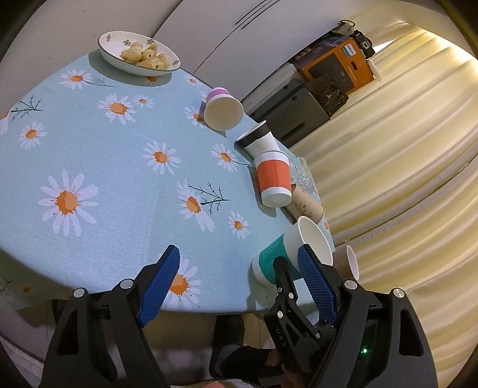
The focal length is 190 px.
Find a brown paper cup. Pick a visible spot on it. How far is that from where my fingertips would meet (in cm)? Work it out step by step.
Where the fingertips would meet: at (239, 247), depth ≈ 13.1 cm
Brown paper cup: at (302, 205), depth ≈ 36.2 cm
Ahead = object depth - fingertip depth = 36.2 - 13.1 = 23.1 cm
Right of the fingertips ≈ 12.8 cm
Down from the fingertips ≈ -2.3 cm
Distance = √(ahead² + right² + down²) = √(23.1² + 12.8² + (-2.3)²) = 26.5 cm
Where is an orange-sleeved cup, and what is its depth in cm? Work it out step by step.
Position in the image: (271, 164)
Edges: (270, 150), (275, 207)
Size in pixels = √((275 - 270)² + (207 - 150)²) = 57 px
Real size ≈ 10.7 cm
Depth = focal length · real size / size in pixels = 190 · 10.7 / 57 = 35.7 cm
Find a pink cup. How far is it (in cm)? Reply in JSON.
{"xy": [224, 111], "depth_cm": 31.5}
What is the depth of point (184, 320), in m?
0.494
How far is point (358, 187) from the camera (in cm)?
96.4
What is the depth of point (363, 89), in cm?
102.1
